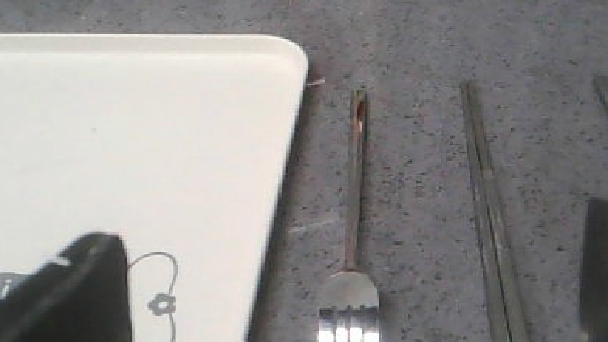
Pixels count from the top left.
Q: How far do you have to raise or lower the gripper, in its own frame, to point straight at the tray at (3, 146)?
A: It's 11 centimetres down in the gripper's frame.
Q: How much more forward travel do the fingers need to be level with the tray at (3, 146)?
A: Still 27 centimetres.
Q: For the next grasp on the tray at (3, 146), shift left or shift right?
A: My answer: left.
